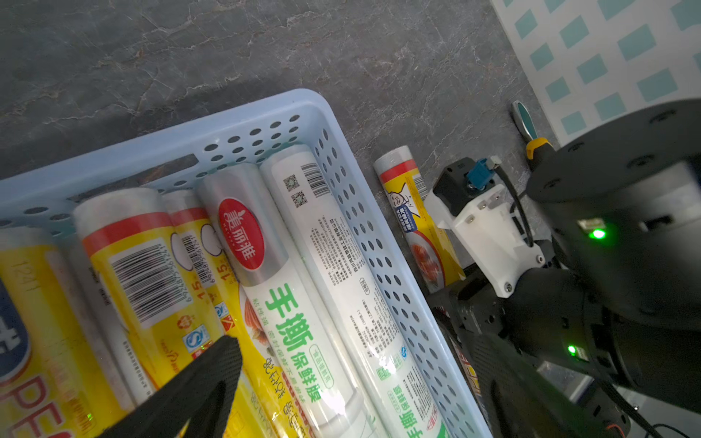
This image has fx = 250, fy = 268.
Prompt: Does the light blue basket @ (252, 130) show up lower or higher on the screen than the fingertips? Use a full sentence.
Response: The light blue basket @ (252, 130) is higher in the photo.

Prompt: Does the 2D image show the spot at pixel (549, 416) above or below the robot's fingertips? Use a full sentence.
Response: In the 2D image, the spot at pixel (549, 416) is below the robot's fingertips.

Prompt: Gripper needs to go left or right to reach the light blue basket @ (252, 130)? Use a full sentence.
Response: To center on the light blue basket @ (252, 130), the arm must translate left.

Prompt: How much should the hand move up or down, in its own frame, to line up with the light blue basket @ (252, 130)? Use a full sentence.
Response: The up/down move of the end effector in its own frame that lines it up with the light blue basket @ (252, 130) is 6.1 cm up.

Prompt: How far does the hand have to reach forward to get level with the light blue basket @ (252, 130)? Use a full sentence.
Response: Ignoring sideways offset, the light blue basket @ (252, 130) is ahead of the fingertips along the tool axis by 10.3 cm.

